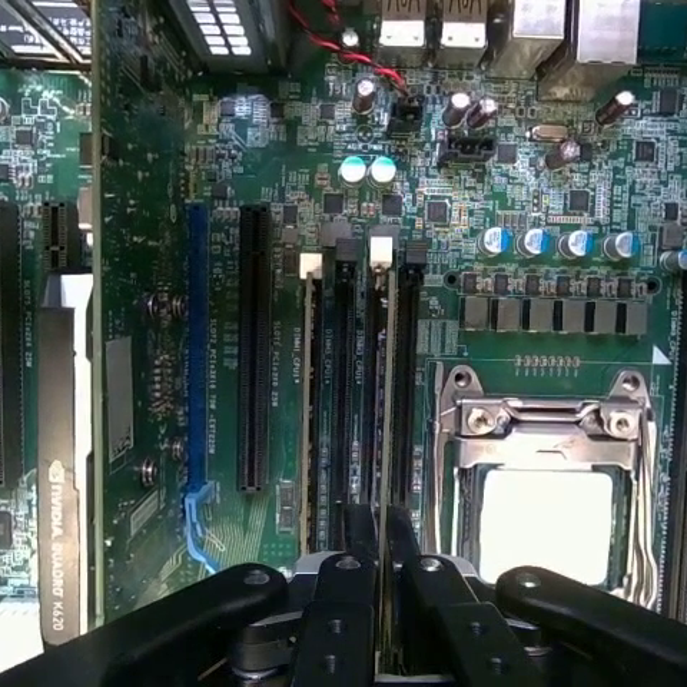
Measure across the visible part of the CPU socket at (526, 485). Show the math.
True size ≈ 7.3 cm
Edge pixels: (432, 483), (652, 489)
Size in pixels = √((652 - 432)² + (489 - 483)²) = 220 px
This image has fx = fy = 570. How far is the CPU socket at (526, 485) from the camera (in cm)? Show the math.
Distance = focal length · true size / size in pixels = 570 · 7.3 / 220 = 18.9 cm
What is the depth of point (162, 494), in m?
0.153
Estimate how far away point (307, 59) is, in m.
0.177
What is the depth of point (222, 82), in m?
0.178
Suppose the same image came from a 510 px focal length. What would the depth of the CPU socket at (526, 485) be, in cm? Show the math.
Distance = focal length · true size / size in pixels = 510 · 7.3 / 220 = 16.9 cm
